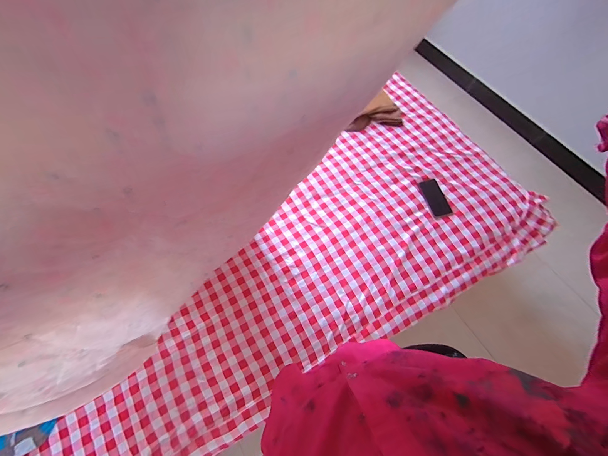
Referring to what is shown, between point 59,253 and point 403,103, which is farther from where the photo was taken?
point 403,103

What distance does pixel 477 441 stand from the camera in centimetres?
18.4

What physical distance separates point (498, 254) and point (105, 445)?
4.508ft

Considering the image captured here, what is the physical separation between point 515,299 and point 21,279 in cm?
179.4

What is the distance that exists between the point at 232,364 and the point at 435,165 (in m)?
1.055

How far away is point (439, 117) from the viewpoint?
3.822ft

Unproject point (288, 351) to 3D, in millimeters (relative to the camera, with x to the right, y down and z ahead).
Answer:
(-49, 391, 826)

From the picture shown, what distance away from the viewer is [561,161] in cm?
156.4

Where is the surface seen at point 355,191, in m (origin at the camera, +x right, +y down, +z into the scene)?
(0.208, -0.144, 1.047)

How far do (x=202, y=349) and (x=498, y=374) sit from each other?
0.820 m

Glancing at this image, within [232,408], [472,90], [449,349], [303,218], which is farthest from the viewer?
[472,90]

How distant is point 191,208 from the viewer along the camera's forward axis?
0.315m

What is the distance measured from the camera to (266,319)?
86.5 centimetres

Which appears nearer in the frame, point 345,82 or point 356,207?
point 345,82

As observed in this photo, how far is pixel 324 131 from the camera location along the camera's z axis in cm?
30.9

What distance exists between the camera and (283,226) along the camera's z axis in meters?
1.000

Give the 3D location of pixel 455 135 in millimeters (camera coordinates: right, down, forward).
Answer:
(648, -397, 1120)

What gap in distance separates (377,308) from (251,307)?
422 mm

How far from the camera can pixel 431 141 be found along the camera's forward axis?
1.118 metres

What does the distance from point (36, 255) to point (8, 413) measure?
10.73 inches

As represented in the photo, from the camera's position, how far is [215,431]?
29.96 inches

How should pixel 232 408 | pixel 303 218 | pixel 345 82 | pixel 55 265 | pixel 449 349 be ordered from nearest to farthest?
1. pixel 345 82
2. pixel 55 265
3. pixel 449 349
4. pixel 232 408
5. pixel 303 218
